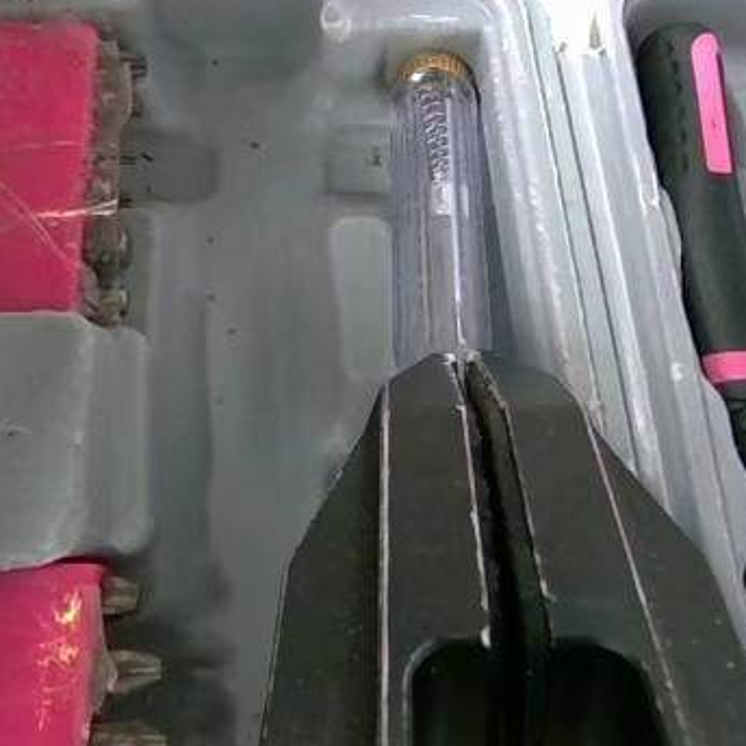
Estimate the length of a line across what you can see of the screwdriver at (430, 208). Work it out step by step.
Real span ≈ 1.4 cm
Edges: (392, 209), (489, 207)
Apparent span = sqrt((489 - 392)^2 + (209 - 207)^2) = 97 px
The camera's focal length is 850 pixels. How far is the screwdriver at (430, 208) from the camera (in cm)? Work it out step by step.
Distance from the camera = focal length * real span / apparent span = 850 * 1.4 / 97 = 12.3 cm
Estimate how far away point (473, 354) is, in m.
0.101
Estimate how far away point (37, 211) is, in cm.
11.5
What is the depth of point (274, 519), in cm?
11.3
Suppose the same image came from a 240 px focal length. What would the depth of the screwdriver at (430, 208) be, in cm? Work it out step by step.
Distance from the camera = focal length * real span / apparent span = 240 * 1.4 / 97 = 3.5 cm
